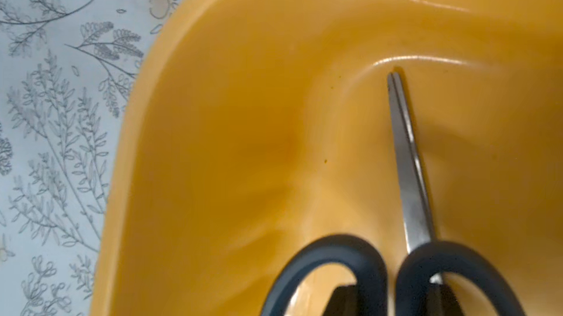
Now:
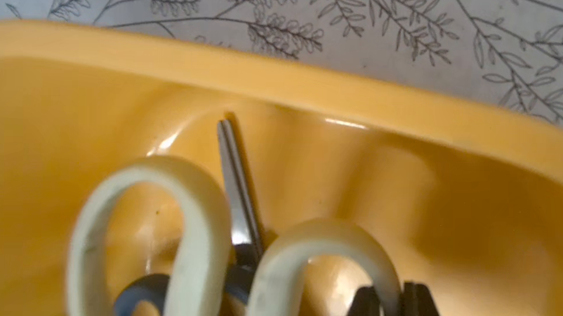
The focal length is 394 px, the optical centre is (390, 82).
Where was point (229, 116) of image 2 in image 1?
[397, 70]
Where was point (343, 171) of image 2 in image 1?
[518, 124]
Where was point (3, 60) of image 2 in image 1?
out of view
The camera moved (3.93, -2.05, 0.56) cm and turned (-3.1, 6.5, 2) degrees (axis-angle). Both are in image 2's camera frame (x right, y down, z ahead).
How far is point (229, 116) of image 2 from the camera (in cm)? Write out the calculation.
In image 1: (397, 70)
Lens distortion: small
Without the rotation = (397, 70) rotated by (3.1, -6.5, -2) degrees = (351, 49)
Shift in x = 351 - 229 = 122 px
Pixels from centre = 351 - 390 = -39 px
Depth = (focal length * move right - pixels from centre * move ahead) / shift = (394 * 3.93 - (-39) * 0.56) / 122 = (1548.42 - (-21.84)) / 122 = 1570.26 / 122 = 12.9 cm
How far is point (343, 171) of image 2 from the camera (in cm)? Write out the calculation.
In image 1: (518, 124)
Lens distortion: small, but non-square pixels can throw off triangulation
Estimated depth ≈ 11.7 cm
